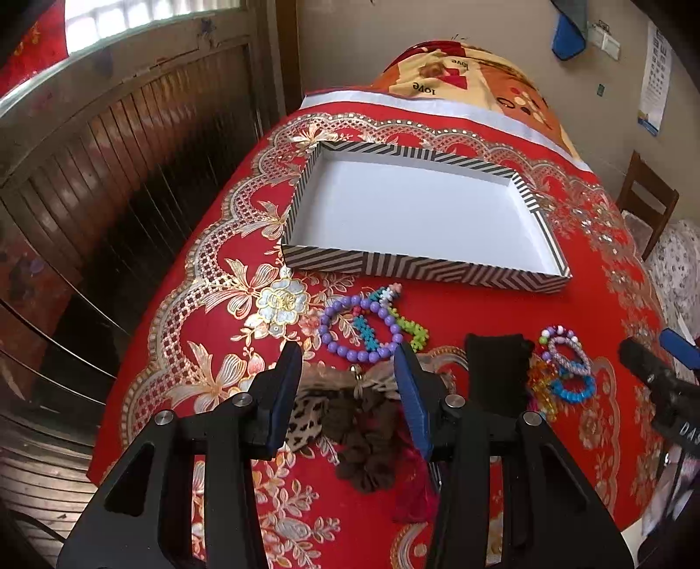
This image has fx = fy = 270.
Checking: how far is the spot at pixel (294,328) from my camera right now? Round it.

24 cm

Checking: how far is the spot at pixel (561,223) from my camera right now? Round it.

34 cm

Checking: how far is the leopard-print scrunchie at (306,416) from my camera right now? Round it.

19 cm

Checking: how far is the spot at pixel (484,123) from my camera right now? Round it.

42 cm

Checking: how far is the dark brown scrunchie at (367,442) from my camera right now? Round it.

17 cm

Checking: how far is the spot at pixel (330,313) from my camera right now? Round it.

24 cm

